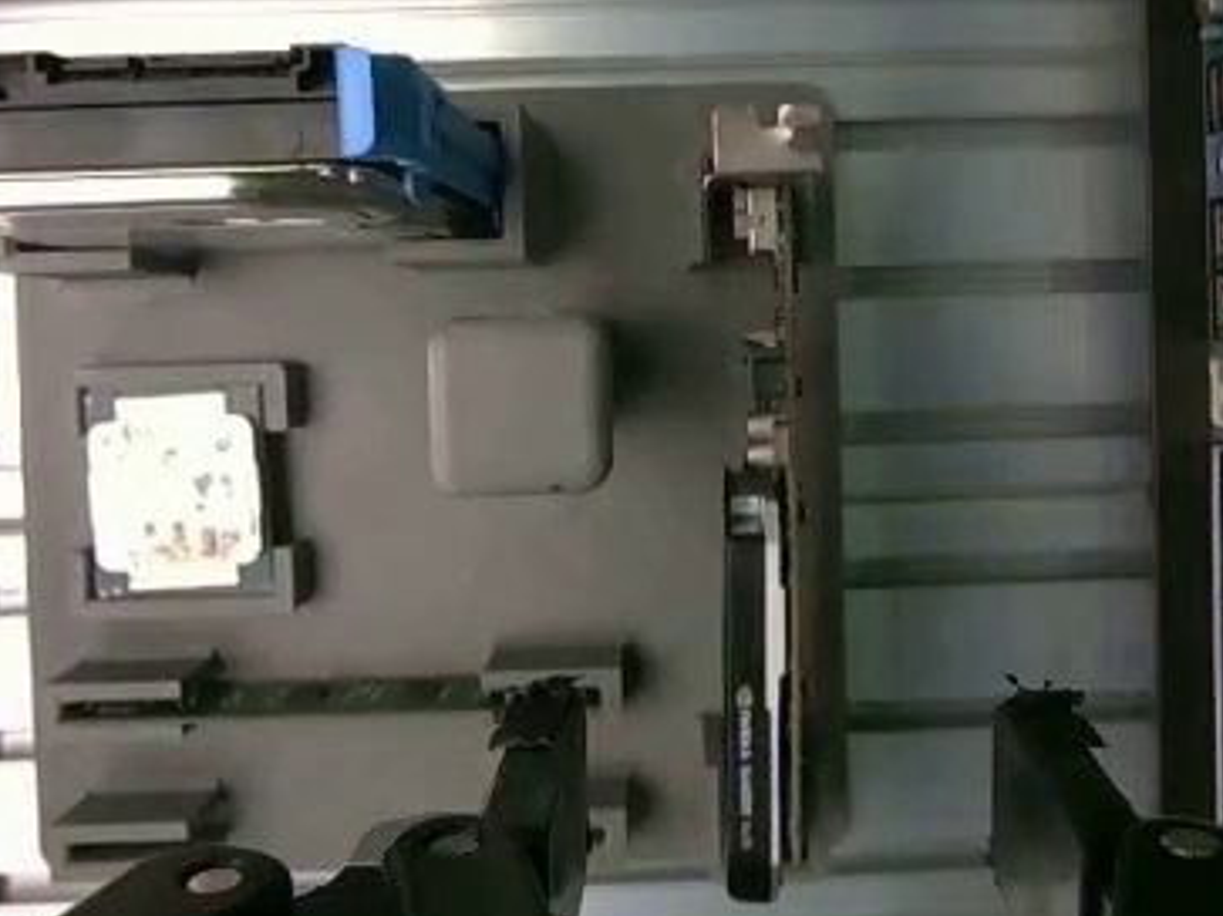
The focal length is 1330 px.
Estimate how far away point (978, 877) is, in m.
0.368
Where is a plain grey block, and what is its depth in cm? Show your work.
Pixel: (513, 385)
Endpoints: (429, 405), (608, 405)
Size in the image = 608 − 429 = 179 px
Real size ≈ 2.9 cm
Depth = focal length × real size ÷ size in the image = 1330 × 2.9 ÷ 179 = 21.5 cm
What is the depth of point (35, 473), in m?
0.351
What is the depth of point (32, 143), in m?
0.204
